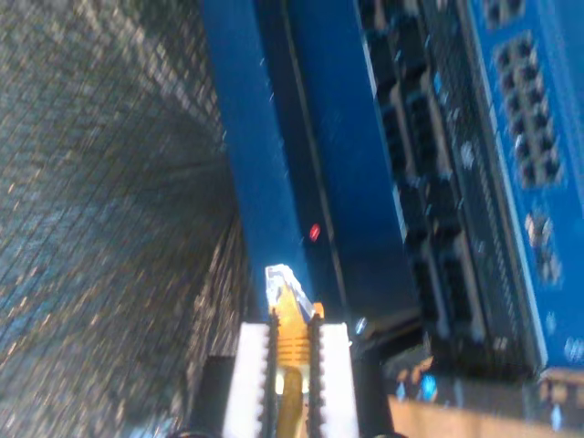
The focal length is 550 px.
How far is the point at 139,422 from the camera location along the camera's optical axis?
370 millimetres

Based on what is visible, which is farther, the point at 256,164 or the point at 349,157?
the point at 256,164

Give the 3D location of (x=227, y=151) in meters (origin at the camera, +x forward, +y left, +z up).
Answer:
(0.454, 0.058, 0.054)

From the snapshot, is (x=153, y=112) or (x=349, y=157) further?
(x=349, y=157)

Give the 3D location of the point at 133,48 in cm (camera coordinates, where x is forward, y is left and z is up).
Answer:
(41.0, 12.1, 12.3)

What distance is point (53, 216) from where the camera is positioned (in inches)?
14.29

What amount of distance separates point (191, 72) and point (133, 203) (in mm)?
117

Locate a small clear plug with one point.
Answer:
[281,278]

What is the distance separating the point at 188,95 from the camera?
43.5 cm

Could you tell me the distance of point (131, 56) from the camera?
0.409 meters

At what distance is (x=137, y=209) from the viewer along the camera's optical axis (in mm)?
398

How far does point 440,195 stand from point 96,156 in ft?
0.782

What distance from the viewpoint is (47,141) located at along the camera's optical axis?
0.367 meters

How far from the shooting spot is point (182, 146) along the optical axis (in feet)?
1.401

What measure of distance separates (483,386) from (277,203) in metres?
0.238

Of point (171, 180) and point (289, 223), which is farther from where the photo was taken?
point (289, 223)

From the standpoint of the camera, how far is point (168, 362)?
0.389m

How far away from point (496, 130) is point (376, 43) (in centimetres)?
11.2
